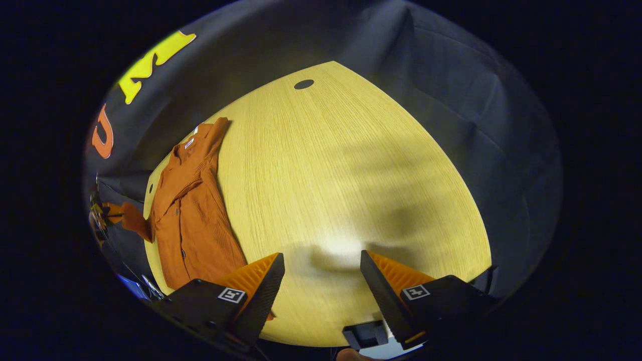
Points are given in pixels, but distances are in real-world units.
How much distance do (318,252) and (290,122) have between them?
0.279 m

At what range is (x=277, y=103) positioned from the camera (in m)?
0.357

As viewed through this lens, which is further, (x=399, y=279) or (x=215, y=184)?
(x=215, y=184)

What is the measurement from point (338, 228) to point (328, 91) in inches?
13.45

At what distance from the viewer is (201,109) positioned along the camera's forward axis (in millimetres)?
399

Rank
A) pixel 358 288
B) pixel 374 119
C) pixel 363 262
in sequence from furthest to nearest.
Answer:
pixel 374 119, pixel 358 288, pixel 363 262

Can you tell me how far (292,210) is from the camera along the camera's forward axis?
229 mm

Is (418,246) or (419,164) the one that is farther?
(419,164)

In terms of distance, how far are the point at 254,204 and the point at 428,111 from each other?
0.698 meters

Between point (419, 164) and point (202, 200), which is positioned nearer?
point (419, 164)

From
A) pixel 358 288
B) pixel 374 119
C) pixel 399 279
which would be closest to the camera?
pixel 399 279

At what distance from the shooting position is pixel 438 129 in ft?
1.592

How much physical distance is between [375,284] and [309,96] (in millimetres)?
410

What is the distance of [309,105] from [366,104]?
0.411ft

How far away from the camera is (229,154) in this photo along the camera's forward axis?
32.5cm

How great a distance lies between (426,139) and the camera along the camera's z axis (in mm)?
212

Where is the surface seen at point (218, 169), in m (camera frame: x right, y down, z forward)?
(-0.240, -0.040, 0.318)

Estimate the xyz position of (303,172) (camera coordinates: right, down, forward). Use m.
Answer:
(-0.030, -0.021, 0.249)

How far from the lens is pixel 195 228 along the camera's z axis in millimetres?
256

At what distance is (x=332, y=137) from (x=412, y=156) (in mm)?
136

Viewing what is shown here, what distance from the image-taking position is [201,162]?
0.305 metres

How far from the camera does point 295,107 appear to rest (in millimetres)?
327

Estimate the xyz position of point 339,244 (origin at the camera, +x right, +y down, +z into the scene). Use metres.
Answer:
(0.022, 0.088, 0.193)
